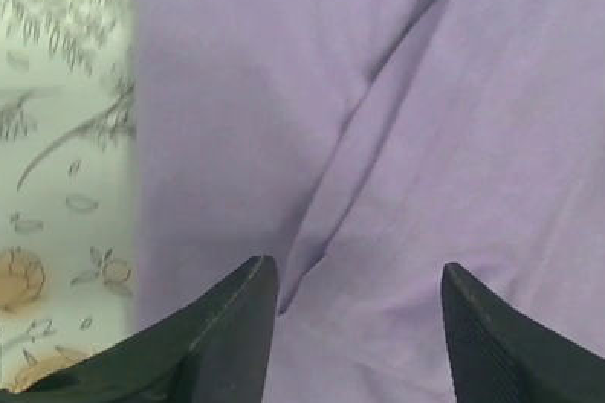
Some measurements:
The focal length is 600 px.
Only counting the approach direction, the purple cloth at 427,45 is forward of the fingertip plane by 7.9 cm.
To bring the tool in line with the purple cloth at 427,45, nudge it right.
